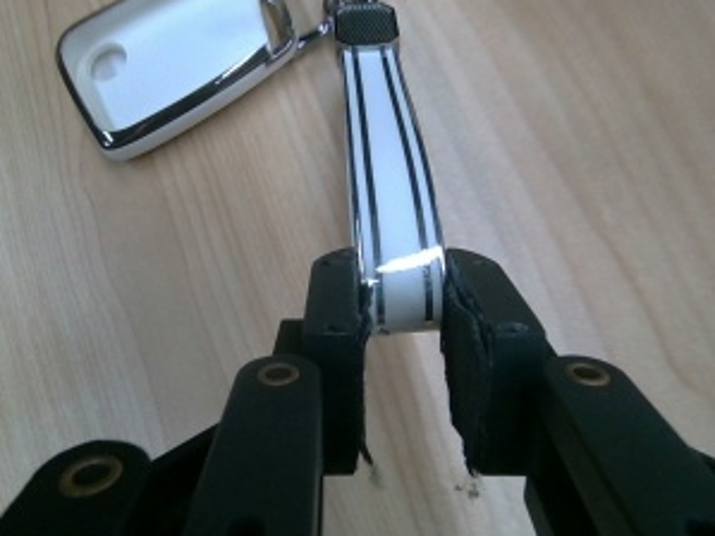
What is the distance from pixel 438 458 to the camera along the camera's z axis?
5.49 inches

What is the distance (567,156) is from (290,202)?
83 mm

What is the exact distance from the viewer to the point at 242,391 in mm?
68

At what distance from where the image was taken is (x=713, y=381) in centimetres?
14.1

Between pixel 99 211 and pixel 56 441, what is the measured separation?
0.214 ft

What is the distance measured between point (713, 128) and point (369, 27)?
0.107 metres

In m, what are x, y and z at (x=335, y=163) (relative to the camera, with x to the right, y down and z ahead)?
(-0.006, -0.031, 0.154)

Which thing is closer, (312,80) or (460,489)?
(460,489)

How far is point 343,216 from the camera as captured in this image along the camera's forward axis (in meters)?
0.151

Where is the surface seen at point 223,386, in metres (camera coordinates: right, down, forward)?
(-0.037, 0.033, 0.144)

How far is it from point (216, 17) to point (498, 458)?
14.2 cm

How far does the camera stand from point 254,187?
0.502 ft

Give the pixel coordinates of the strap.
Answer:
[388,183]

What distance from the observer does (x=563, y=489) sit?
0.223ft

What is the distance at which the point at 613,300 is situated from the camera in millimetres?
145

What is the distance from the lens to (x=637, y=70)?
157mm
